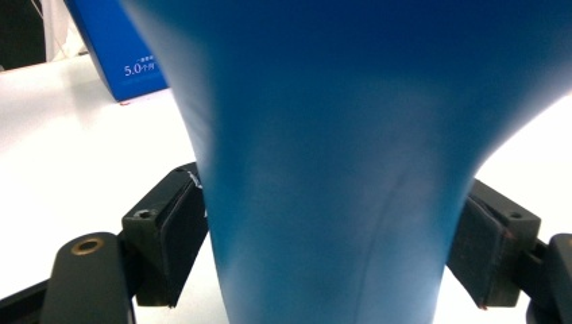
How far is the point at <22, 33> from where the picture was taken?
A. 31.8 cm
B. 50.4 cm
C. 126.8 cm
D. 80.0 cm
C.
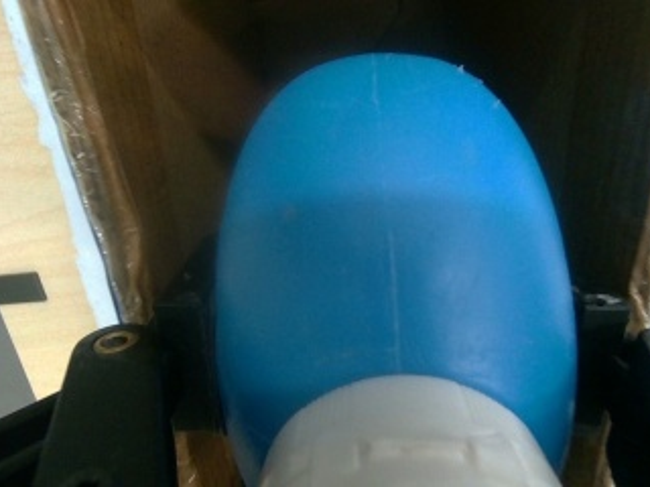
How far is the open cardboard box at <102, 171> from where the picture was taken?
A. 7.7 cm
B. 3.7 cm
A.
